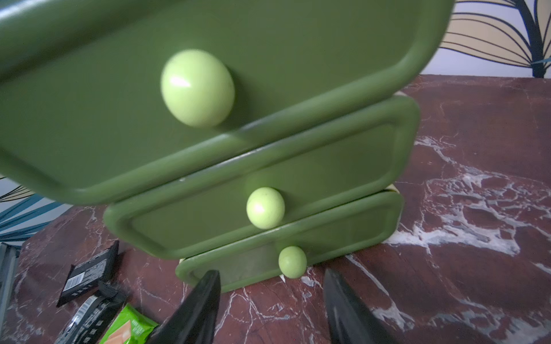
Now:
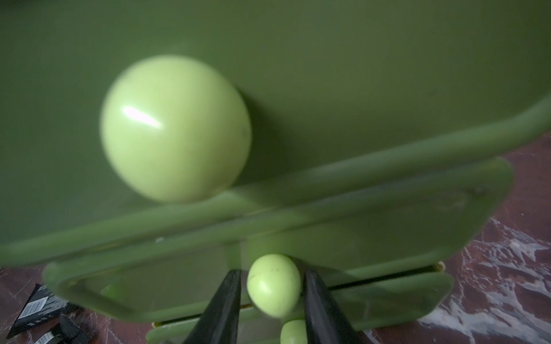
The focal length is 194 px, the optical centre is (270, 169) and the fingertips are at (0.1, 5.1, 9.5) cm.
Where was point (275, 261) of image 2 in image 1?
[264, 190]
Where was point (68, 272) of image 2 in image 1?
[121, 211]
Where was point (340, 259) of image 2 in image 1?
[312, 189]
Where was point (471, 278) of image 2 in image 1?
[430, 207]
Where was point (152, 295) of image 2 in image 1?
[180, 233]
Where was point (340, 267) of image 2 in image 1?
[314, 197]
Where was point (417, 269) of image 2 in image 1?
[373, 193]
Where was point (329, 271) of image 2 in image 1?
[306, 201]
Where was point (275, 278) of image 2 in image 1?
[261, 198]
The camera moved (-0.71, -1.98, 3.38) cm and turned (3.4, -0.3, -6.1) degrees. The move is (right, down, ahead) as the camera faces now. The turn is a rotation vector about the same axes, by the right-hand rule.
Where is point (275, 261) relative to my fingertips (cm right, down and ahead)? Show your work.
In image 1: (264, 190)
Lens distortion: small
With the camera's turn undone = (264, 190) rotated by (-3.4, 0.3, 6.1) degrees = (262, 201)
Parallax in y = 201 - 261 = -60 px
Pixels from centre = 201 - 169 = 32 px
Depth = (focal length × move down - pixels from centre × move ahead) / parallax = (194 × (-1.98) - 32 × 3.38) / (-60) = (-384.12 - 108.16) / (-60) = -492.28 / (-60) = 8.2 cm
Right of the camera ≈ 0.2 cm
Down from the camera ≈ 3.6 cm
From the fingertips = (right, down, depth) - fingertips = (0.2, 3.6, 8.2) - (0.1, 5.1, 9.5) = (0.1, -1.5, -1.3) cm
Between the fingers? no
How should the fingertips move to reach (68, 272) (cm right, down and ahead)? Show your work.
In image 1: (121, 211)
Lens distortion: small
With the camera's turn undone = (121, 211) rotated by (-3.4, 0.3, 6.1) degrees = (117, 207)
Parallax in y = 207 - 272 = -65 px
Pixels from centre = 207 - 169 = 38 px
Depth = (focal length × move down - pixels from centre × move ahead) / parallax = (194 × (-1.98) - 38 × 3.38) / (-65) = (-384.12 - 128.44) / (-65) = -512.56 / (-65) = 7.9 cm
Right of the camera ≈ -8.3 cm
Down from the camera ≈ 3.9 cm
From the fingertips = (right, down, depth) - fingertips = (-8.3, 3.9, 7.9) - (0.1, 5.1, 9.5) = (-8.4, -1.2, -1.6) cm
Between the fingers? no
